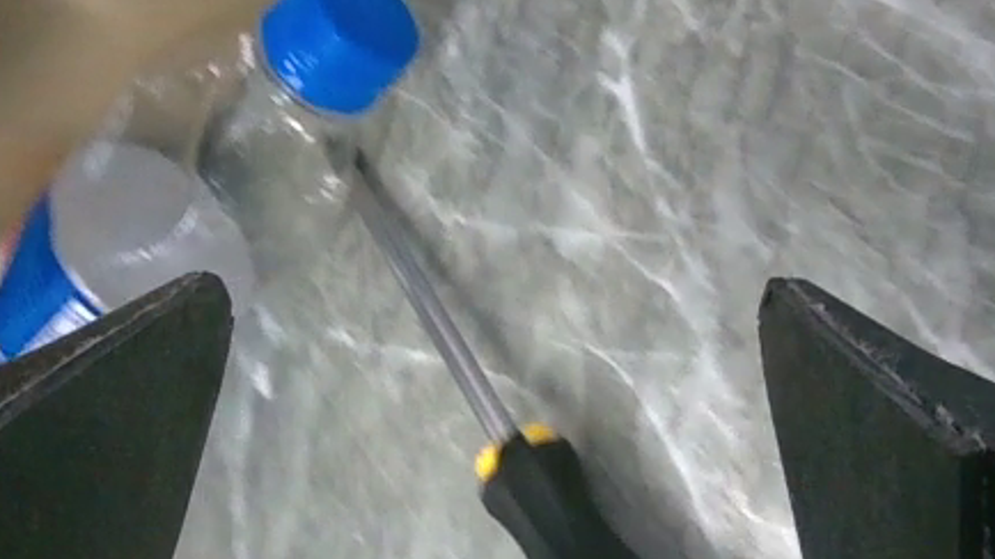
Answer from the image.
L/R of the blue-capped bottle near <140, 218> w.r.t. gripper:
left
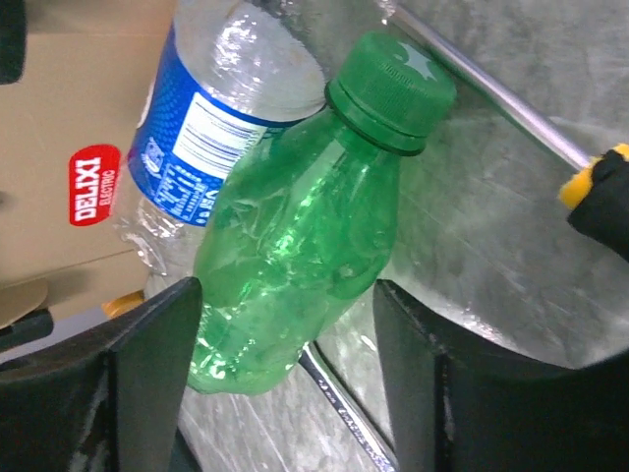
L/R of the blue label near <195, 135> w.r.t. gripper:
left
